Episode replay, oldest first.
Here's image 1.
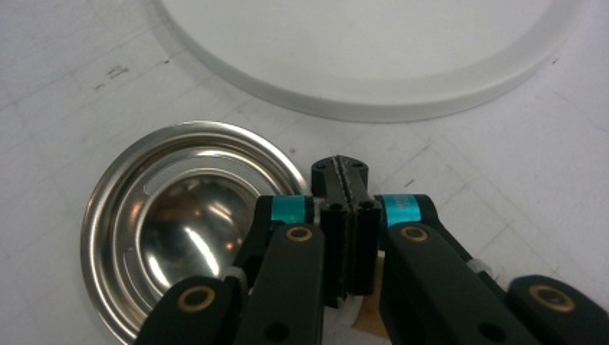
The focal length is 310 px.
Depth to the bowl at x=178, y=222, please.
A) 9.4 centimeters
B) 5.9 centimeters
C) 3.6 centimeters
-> A)
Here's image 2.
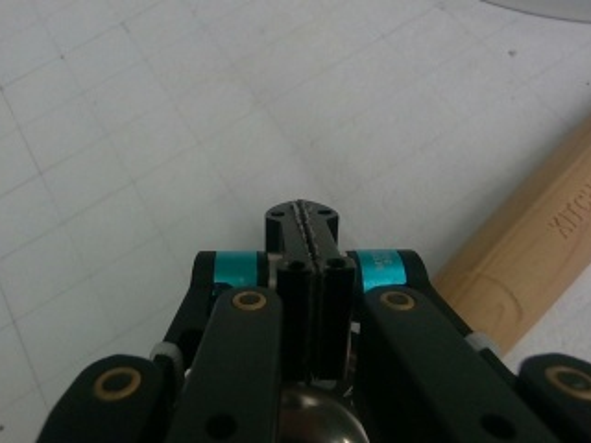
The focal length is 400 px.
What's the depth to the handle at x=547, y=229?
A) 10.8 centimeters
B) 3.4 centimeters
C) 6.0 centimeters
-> A)
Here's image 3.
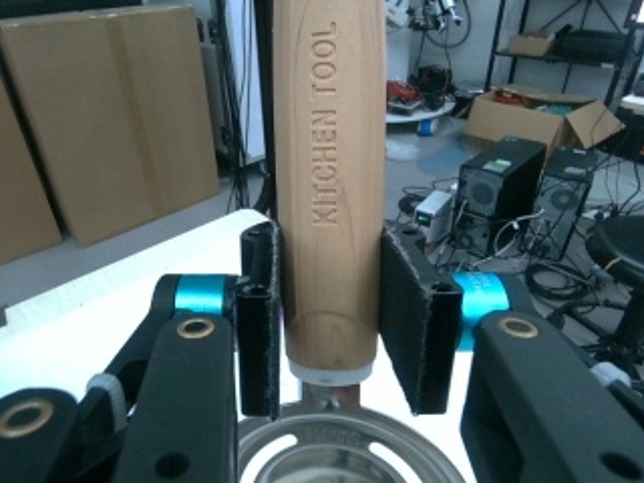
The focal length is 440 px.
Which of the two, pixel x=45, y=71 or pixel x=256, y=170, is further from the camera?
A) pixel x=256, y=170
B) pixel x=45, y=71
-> A)
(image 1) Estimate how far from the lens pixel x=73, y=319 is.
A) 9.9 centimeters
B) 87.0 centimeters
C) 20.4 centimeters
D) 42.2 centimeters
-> A)
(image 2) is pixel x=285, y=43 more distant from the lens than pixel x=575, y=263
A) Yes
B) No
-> A)
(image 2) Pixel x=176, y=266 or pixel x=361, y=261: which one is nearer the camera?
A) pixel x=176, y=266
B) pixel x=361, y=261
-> B)
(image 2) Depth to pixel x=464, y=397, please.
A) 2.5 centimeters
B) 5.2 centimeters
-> B)
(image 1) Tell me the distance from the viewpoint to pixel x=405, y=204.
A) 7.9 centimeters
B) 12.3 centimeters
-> A)
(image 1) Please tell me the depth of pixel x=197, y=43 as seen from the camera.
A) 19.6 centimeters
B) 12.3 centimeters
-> B)
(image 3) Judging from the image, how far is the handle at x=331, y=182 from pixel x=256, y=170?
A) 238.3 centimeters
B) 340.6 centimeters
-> A)
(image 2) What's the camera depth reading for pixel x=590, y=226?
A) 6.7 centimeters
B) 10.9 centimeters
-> B)
